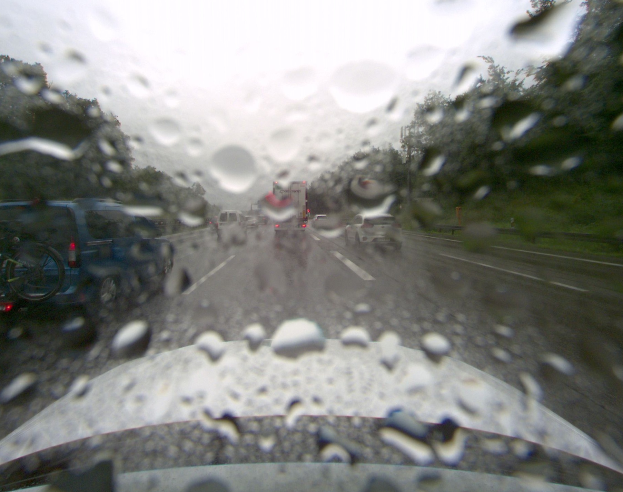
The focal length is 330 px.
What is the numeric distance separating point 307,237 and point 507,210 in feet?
45.0

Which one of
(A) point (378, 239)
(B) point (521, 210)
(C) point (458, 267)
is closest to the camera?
(C) point (458, 267)

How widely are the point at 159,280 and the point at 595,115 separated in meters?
28.6

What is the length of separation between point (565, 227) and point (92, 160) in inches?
3039

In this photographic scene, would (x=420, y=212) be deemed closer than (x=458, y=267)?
No

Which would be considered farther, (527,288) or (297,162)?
(297,162)

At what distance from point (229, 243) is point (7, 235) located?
1937 cm

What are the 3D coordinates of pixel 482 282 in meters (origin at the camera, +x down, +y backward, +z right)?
(0.71, -7.32, 3.48)

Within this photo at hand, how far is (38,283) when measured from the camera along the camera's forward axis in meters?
3.81

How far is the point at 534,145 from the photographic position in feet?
86.4

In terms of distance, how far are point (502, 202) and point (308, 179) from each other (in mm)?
15574

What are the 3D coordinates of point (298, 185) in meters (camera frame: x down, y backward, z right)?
(-4.52, -24.67, -1.08)

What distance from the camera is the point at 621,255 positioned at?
12.0m

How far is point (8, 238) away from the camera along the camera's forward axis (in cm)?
362

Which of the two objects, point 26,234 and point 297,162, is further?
point 297,162

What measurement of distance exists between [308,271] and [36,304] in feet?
70.7

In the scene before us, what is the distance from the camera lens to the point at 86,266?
4.00m

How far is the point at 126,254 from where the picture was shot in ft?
18.5

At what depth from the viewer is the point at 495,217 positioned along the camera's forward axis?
24363 mm

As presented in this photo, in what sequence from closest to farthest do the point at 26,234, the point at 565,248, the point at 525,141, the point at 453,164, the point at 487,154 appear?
1. the point at 26,234
2. the point at 565,248
3. the point at 525,141
4. the point at 487,154
5. the point at 453,164

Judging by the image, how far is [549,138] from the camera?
24.8 meters

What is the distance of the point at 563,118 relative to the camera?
2287 centimetres

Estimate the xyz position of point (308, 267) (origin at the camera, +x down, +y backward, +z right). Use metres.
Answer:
(1.51, -25.14, -0.32)
